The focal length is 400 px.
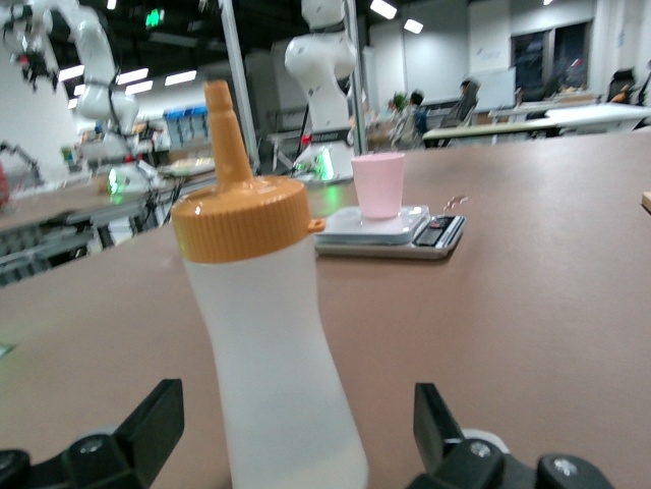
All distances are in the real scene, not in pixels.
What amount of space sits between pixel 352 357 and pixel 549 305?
0.18m

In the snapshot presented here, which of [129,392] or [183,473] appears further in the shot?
[129,392]

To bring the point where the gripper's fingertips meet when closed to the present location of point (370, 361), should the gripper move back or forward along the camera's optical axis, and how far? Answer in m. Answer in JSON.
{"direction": "forward", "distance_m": 0.139}

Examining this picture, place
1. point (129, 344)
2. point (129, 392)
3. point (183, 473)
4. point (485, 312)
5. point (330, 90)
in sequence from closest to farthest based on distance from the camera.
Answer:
point (183, 473), point (129, 392), point (485, 312), point (129, 344), point (330, 90)

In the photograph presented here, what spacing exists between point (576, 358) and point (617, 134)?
1480 millimetres

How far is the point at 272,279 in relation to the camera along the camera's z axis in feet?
0.46

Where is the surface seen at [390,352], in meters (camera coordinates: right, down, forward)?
(0.049, 0.084, 0.310)

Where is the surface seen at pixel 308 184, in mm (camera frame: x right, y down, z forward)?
(-56, -180, 1158)

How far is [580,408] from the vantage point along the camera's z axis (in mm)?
231

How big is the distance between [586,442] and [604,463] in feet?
0.04

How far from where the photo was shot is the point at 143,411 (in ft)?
0.41

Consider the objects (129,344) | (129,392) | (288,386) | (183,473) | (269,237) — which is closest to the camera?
(269,237)

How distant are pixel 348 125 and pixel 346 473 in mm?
1051

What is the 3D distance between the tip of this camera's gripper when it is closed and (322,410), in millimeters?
14

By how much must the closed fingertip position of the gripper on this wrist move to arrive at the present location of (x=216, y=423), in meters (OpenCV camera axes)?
(-0.063, 0.057, 0.095)

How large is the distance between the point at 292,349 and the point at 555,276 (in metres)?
0.35

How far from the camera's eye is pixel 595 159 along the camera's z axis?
0.99m

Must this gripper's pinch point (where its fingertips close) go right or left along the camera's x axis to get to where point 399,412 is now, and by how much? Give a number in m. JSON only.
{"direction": "right", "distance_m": 0.056}

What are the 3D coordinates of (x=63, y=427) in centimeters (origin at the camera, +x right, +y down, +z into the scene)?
(-18.6, 12.7, 27.4)

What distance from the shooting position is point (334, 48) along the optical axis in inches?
41.71

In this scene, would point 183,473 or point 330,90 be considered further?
point 330,90

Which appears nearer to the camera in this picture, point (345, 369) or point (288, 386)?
point (288, 386)

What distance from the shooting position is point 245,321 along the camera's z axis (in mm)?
142

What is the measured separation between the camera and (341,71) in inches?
43.67

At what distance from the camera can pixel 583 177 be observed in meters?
0.81

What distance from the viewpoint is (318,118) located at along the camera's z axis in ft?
3.69

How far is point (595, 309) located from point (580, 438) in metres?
0.16
